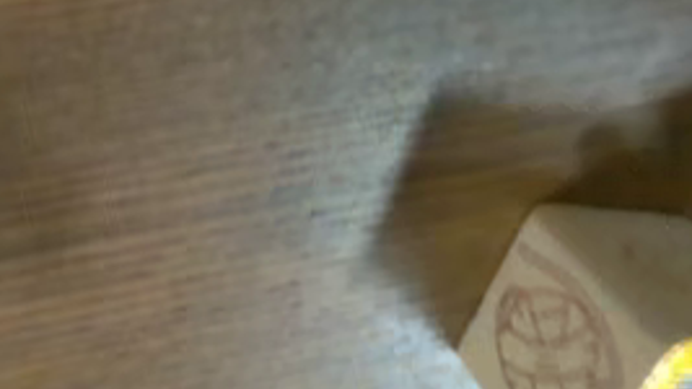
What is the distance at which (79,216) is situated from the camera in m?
0.100

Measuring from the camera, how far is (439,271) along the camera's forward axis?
0.128 meters

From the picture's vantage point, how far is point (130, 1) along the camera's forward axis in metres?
0.089

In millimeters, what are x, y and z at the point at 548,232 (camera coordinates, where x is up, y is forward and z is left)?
(-5, 124, -27)

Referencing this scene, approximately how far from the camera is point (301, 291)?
4.73 inches

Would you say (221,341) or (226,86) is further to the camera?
(221,341)

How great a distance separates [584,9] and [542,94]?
12 mm

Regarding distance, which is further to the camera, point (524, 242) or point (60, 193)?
point (524, 242)

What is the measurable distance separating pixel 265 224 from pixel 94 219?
0.075 ft

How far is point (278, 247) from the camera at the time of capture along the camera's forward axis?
0.114 meters

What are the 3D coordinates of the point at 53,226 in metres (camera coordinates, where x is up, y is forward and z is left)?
(-0.004, 0.099, 0.036)

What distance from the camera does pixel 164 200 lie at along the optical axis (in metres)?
0.103

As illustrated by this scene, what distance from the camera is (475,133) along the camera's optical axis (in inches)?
4.57

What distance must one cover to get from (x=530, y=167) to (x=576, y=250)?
0.042ft

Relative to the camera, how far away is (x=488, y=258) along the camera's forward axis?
0.130 meters

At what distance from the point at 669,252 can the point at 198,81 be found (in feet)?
0.234

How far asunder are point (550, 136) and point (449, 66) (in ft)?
0.068

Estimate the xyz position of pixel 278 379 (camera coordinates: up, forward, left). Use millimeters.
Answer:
(-28, 128, 10)

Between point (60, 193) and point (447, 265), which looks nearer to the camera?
point (60, 193)

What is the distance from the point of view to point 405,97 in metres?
0.109
